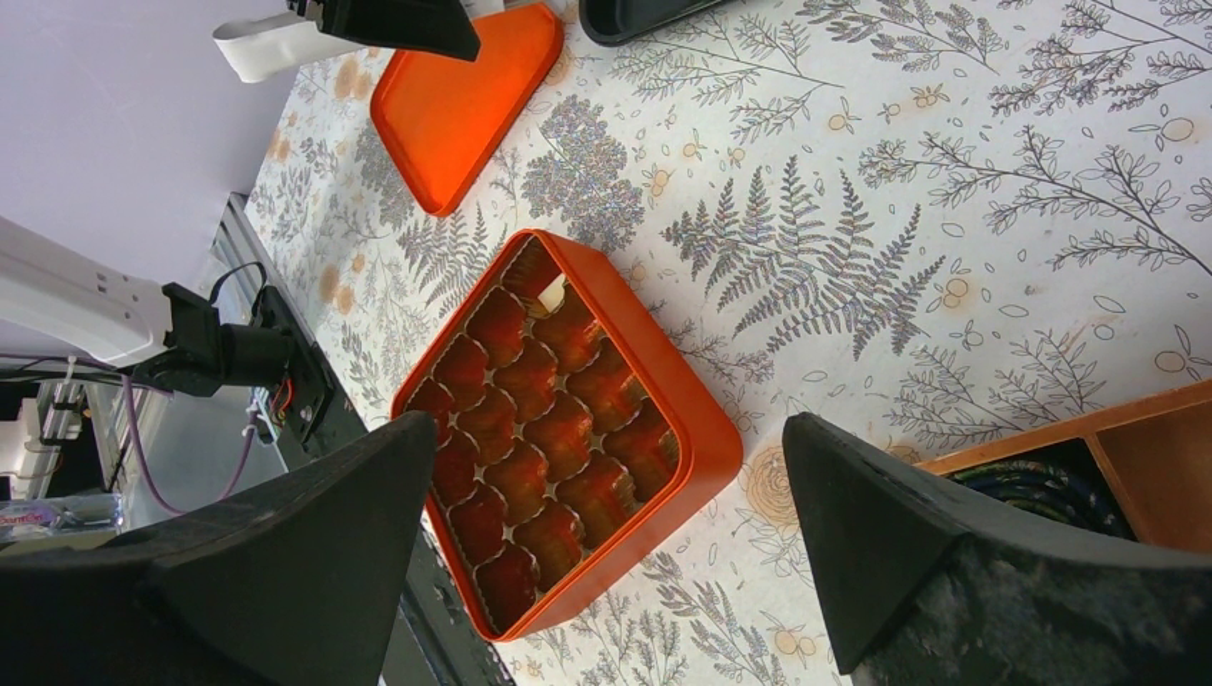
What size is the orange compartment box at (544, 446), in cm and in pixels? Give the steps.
Actual size ≈ 19.4 cm
Opposite edges: (448, 324), (635, 563)
Size in pixels = √((635 - 448)² + (563 - 324)²) = 303 px
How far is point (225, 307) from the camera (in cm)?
78.5
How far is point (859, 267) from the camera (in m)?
0.306
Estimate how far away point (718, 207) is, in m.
0.359
